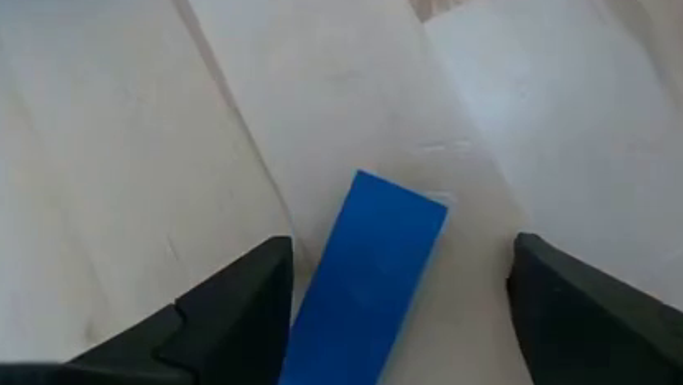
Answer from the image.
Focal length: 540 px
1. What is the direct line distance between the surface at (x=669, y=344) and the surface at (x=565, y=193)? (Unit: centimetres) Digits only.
4.8
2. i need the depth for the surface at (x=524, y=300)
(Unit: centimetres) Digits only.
9.6
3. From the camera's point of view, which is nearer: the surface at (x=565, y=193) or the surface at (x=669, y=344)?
surface at (x=669, y=344)
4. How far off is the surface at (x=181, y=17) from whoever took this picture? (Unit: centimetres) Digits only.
11.7
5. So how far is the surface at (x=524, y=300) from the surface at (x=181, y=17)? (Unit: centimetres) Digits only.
9.2
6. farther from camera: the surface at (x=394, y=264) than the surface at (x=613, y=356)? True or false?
true
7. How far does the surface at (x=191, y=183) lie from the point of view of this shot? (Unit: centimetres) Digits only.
11.4
